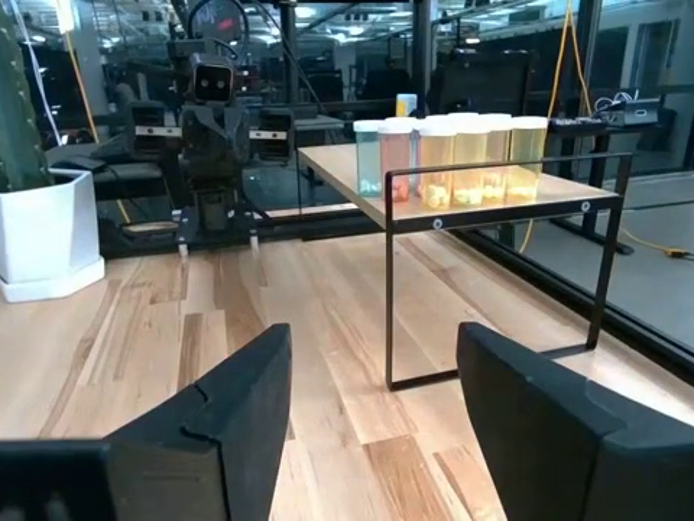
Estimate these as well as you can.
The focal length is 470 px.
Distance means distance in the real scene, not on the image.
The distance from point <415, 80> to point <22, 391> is 356.1 cm.
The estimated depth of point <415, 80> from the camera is 353.8 cm.
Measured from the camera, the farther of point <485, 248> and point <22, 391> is point <485, 248>.
